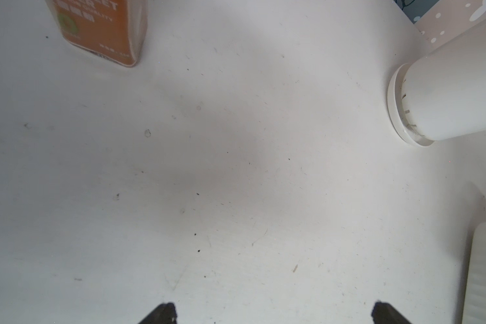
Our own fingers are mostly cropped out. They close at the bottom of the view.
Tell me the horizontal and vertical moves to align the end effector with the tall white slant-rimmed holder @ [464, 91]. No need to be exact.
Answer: Right: 0.21 meters / up: 0.07 meters
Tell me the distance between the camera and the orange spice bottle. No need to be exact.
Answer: 0.13 meters
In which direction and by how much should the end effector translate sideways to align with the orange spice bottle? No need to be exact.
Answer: Left: 0.10 meters
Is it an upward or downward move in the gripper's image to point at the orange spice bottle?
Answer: Up
